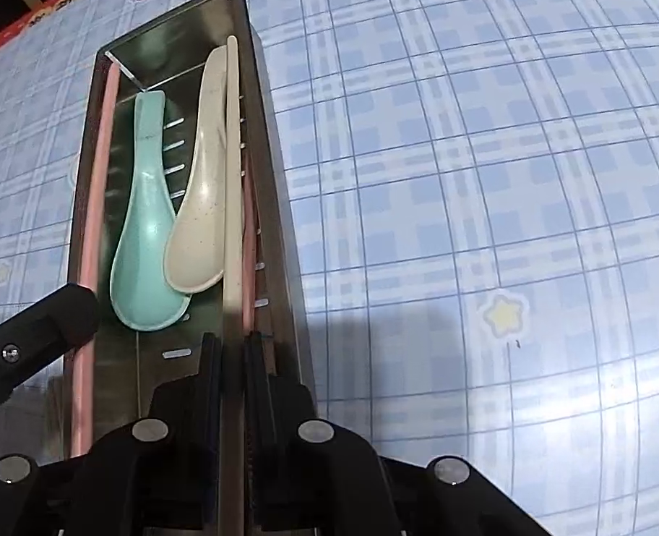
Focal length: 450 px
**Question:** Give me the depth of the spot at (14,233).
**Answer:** That's 24.1 centimeters.

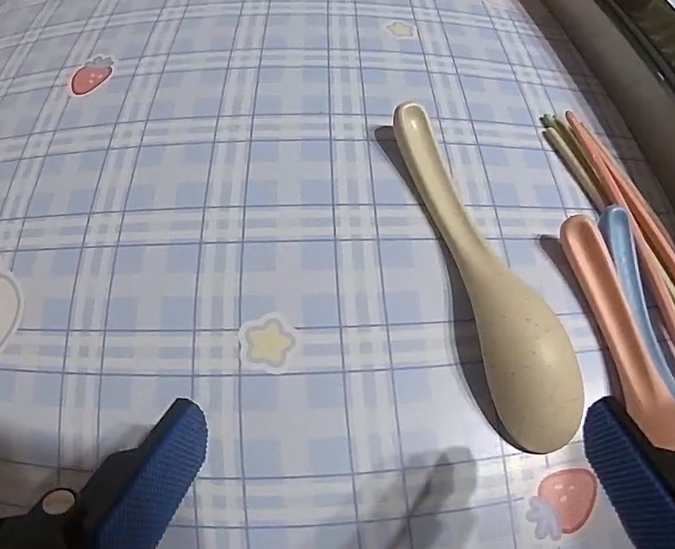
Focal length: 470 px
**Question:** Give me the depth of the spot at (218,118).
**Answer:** That's 20.2 centimeters.

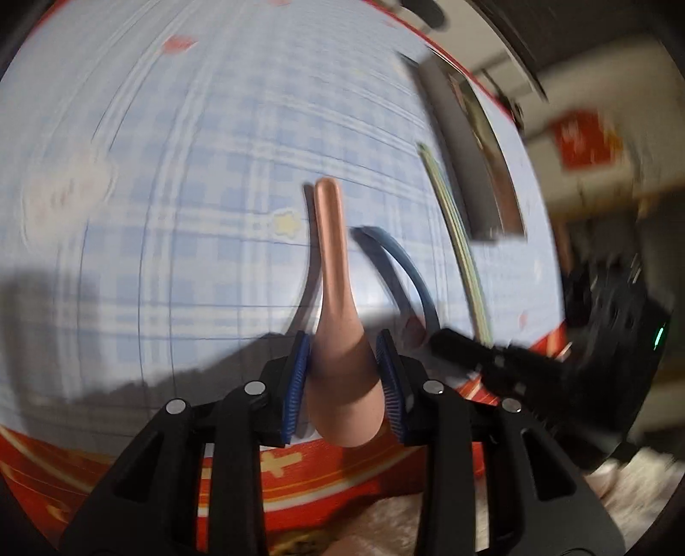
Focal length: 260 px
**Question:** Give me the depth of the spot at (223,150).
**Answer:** That's 12.7 centimeters.

